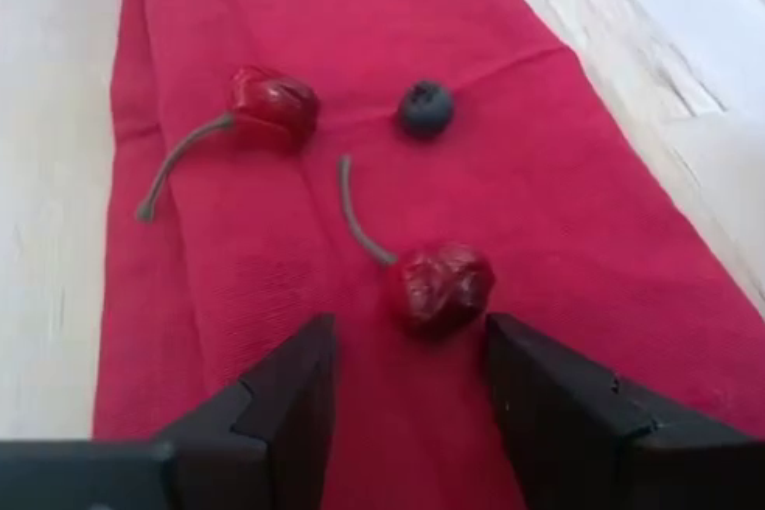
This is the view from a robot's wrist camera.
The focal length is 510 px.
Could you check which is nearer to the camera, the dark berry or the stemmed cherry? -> the stemmed cherry
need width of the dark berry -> 0.5 inches
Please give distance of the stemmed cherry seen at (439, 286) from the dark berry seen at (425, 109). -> 2.1 inches
